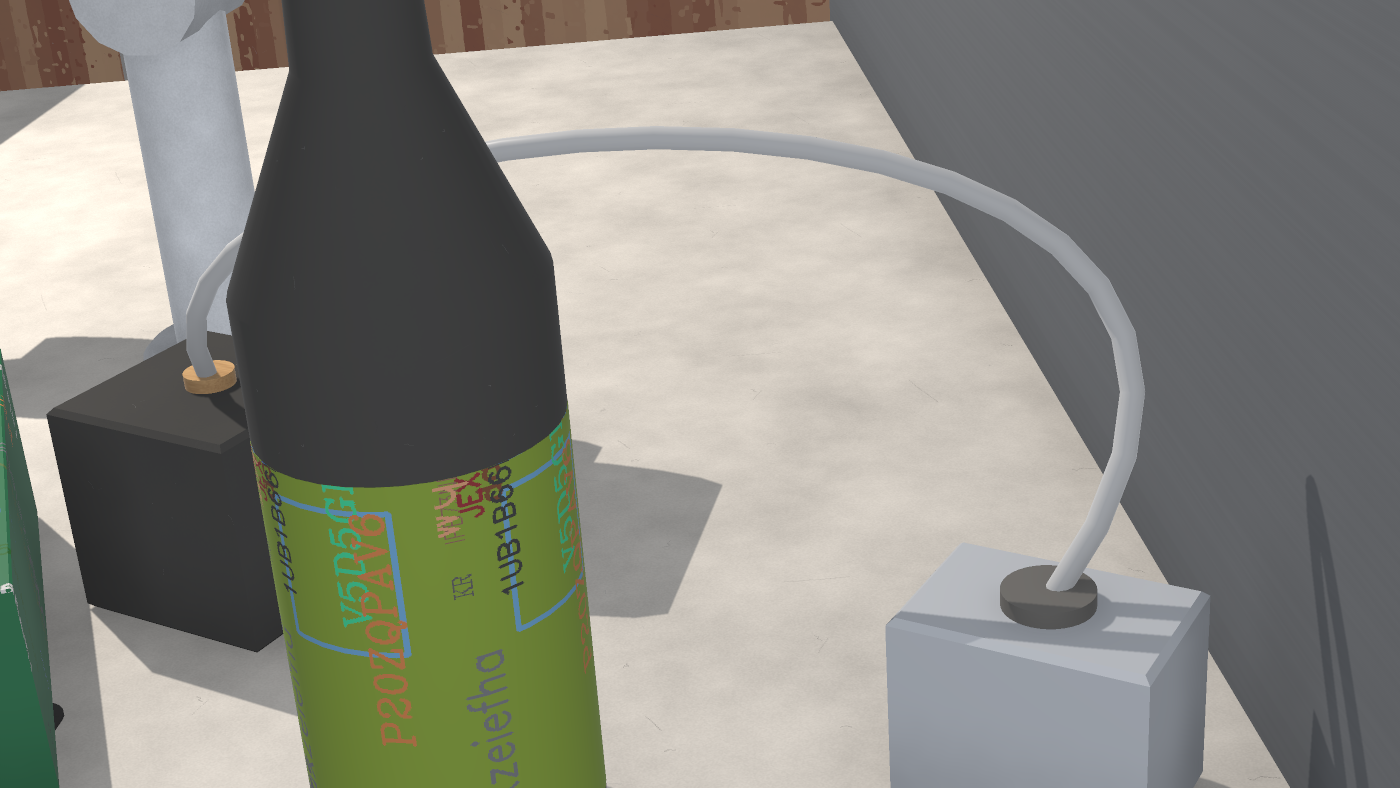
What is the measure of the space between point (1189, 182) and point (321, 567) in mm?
301

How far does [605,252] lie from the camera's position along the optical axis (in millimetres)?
1019

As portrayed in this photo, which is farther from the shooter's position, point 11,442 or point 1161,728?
point 11,442

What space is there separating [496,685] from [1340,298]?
9.00 inches

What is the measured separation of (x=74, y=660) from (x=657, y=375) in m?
0.29

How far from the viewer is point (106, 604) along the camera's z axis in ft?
2.33

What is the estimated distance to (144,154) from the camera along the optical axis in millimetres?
811

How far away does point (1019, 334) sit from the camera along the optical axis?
0.89 meters

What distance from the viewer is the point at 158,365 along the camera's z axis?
714mm

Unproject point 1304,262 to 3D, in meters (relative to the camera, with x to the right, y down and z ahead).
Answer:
(0.157, -0.034, 0.524)

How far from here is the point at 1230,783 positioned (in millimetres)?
579

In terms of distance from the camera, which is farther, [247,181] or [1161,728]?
[247,181]

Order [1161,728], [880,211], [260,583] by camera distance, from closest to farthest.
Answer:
[1161,728]
[260,583]
[880,211]

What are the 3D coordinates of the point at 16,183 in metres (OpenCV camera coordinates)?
(-0.405, -0.125, 1.195)

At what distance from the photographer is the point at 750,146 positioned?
1.873 ft

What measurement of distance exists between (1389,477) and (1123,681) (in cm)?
8.8

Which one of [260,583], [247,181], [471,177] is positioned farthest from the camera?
[247,181]

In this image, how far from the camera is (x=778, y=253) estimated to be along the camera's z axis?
1.00 metres

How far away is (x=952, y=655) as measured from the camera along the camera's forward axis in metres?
0.55

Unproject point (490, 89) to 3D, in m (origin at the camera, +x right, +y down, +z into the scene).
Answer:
(-0.137, -0.199, 1.317)

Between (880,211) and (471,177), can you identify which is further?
(880,211)

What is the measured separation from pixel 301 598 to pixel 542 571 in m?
0.06

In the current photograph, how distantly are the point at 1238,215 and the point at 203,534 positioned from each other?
1.135 ft
